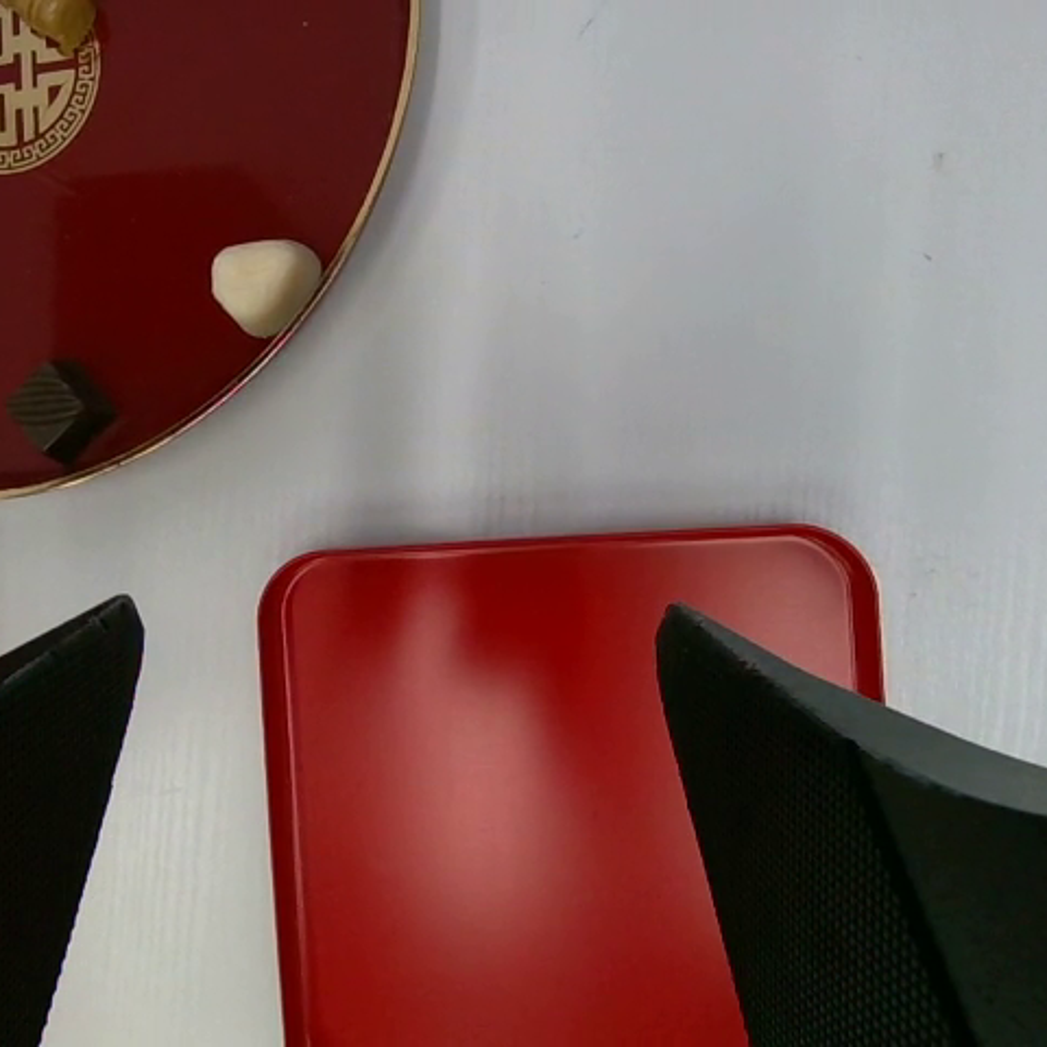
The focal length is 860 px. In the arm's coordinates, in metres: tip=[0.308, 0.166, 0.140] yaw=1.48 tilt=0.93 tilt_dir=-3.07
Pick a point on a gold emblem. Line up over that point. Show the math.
Gold emblem: pixel (31, 110)
Spot straight below the gripper: (480, 595)
Offset right in the picture ≈ -0.157 m
Offset up in the picture ≈ 0.165 m
Picture right, in the arm's axes = (cos(yaw), sin(yaw)) = (cos(1.48), sin(1.48)) = (0.091, 0.996)
Picture up, in the arm's axes = (-sin(yaw), cos(yaw)) = (-0.996, 0.091)
Move = offset right × picture right + offset up × picture up = -0.157 × (0.091, 0.996) + 0.165 × (-0.996, 0.091) = (-0.179, -0.141) m
New position = tip + move = (0.308, 0.166) + (-0.179, -0.141) = (0.129, 0.025) m
Distance to move = √((-0.179)² + (-0.141)²) = 0.228 m
Lined up before moving (within 0.02 m)? 0.228 ≥ 0.02, so no
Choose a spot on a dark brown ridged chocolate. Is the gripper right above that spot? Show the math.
Dark brown ridged chocolate: pixel (62, 408)
Spot straight below the gripper: (480, 595)
Offset right in the picture ≈ -0.134 m
Offset up in the picture ≈ 0.058 m
Picture right, in the arm's axes = (cos(yaw), sin(yaw)) = (cos(1.48), sin(1.48)) = (0.091, 0.996)
Picture up, in the arm's axes = (-sin(yaw), cos(yaw)) = (-0.996, 0.091)
Move = offset right × picture right + offset up × picture up = -0.134 × (0.091, 0.996) + 0.058 × (-0.996, 0.091) = (-0.070, -0.128) m
New position = tip + move = (0.308, 0.166) + (-0.070, -0.128) = (0.238, 0.038) m
Distance to move = √((-0.070)² + (-0.128)²) = 0.146 m
Lined up (within 0.02 m)? 0.146 ≥ 0.02, so no
